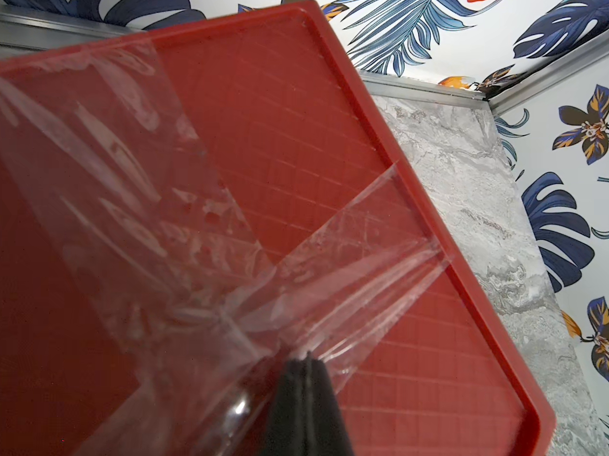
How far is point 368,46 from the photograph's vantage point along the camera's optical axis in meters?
0.441

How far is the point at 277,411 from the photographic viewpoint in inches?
3.00

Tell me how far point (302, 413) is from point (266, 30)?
133 millimetres

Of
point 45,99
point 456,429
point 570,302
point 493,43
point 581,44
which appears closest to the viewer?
point 45,99

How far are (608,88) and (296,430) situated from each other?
2.423 ft

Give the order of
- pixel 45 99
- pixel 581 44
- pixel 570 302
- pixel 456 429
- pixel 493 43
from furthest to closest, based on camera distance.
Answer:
pixel 570 302 → pixel 581 44 → pixel 493 43 → pixel 456 429 → pixel 45 99

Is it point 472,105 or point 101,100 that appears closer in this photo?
point 101,100

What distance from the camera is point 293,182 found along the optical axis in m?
0.123

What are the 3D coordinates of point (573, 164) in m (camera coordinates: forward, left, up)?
(0.587, -0.493, 0.112)

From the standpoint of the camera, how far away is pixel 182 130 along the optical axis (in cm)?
11.1

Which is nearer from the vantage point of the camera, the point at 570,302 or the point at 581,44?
the point at 581,44

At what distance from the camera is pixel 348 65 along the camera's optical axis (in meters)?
0.144

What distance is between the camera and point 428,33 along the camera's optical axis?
0.440m

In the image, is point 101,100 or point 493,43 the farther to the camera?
point 493,43

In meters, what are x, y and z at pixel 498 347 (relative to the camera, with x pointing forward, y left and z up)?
(0.138, -0.079, -0.045)

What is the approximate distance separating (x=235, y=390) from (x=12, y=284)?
6.5cm

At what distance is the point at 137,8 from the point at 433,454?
1.298 ft

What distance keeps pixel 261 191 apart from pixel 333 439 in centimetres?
7.4

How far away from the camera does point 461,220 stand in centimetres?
49.1

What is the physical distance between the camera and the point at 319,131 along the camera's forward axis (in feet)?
0.438

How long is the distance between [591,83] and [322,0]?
0.523 meters

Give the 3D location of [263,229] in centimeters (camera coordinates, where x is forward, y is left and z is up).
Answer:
(11.5, 1.5, 0.0)

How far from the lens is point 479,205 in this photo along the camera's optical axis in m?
0.520
